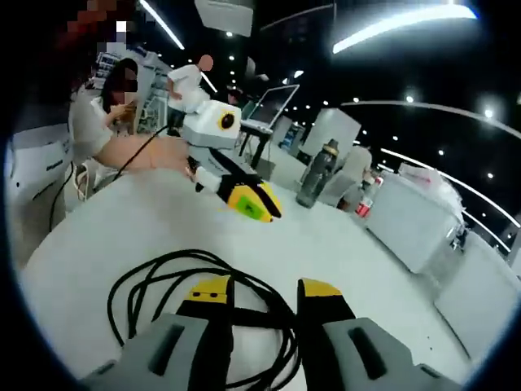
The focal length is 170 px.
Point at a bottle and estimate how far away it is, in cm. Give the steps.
Position in the image: (322, 164)
Edges: (309, 168), (330, 178)
Size in pixels = √((330 − 309)² + (178 − 168)²) = 23 px
Actual size ≈ 7.8 cm
Distance from the camera = focal length × actual size ÷ size in pixels = 170 × 7.8 ÷ 23 = 57.7 cm
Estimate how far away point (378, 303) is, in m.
0.230
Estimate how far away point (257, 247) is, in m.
0.268
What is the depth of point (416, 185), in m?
0.463
